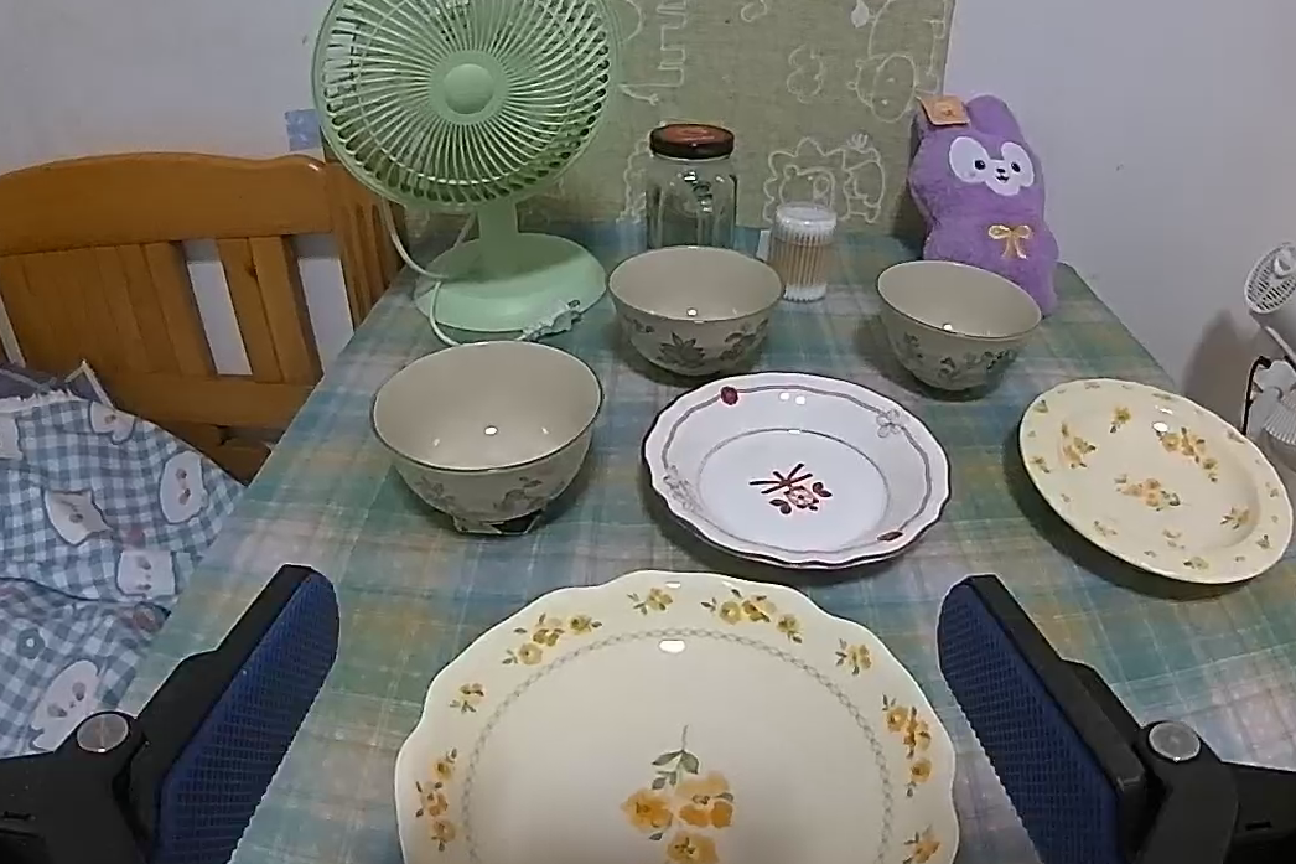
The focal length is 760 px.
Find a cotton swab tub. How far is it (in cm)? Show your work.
Position in the image: (805, 253)
Opposite edges: (791, 300), (805, 203)
Apparent span = √((805 - 791)² + (300 - 203)²) = 98 px
Actual span ≈ 8.7 cm
Depth = focal length × actual span / apparent span = 760 × 8.7 / 98 = 67.5 cm
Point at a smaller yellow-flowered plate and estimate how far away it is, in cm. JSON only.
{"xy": [1156, 479], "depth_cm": 43.1}
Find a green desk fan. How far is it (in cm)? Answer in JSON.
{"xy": [471, 113], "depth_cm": 48.6}
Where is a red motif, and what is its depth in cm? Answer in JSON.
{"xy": [797, 481], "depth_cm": 44.6}
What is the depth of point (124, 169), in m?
0.728
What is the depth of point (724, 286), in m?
0.578
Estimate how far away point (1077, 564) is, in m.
0.380
